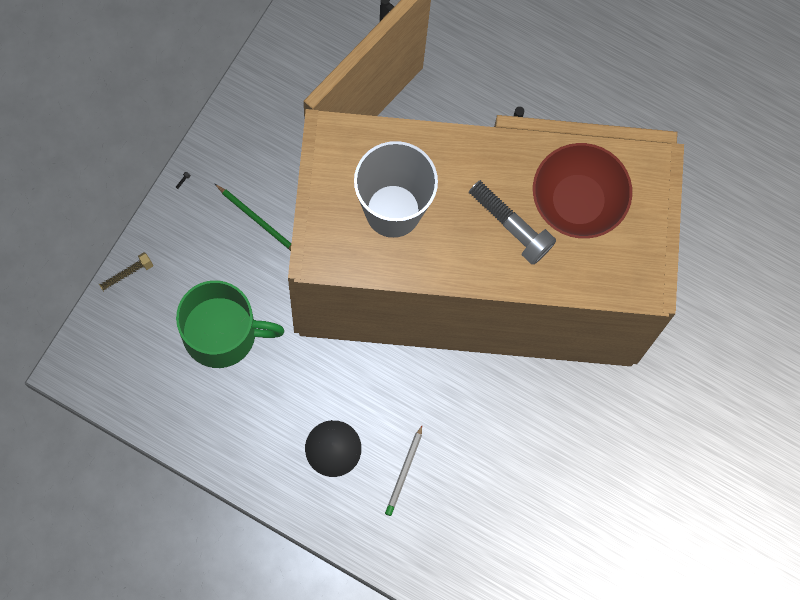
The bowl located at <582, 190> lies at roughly 197 cm from the camera.
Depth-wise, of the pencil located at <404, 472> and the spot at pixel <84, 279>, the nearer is the pencil located at <404, 472>.
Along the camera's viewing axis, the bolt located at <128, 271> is 219 cm out.
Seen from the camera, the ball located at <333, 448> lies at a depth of 209 cm.
